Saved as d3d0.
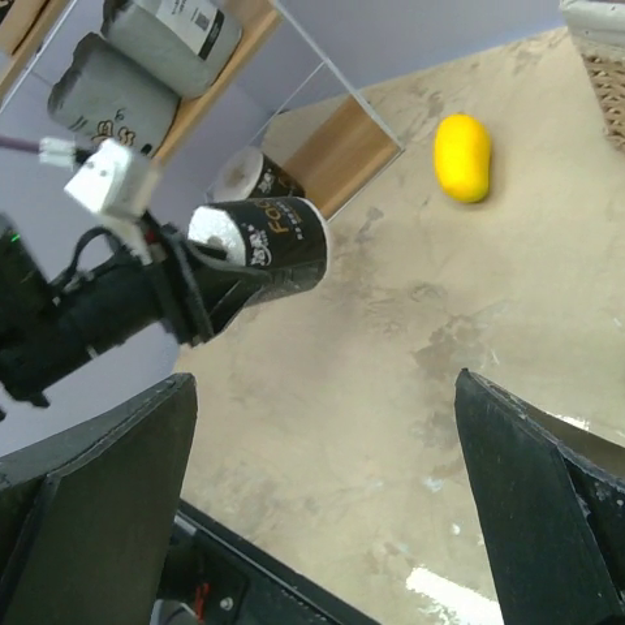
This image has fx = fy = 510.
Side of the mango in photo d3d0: right.
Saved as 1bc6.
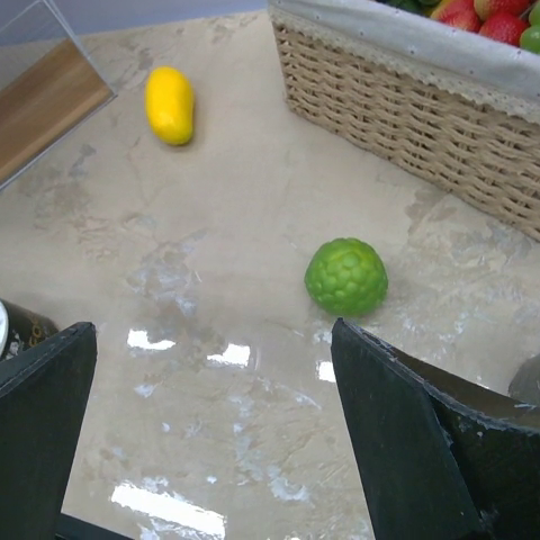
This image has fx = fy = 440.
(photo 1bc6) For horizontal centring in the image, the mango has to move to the right.
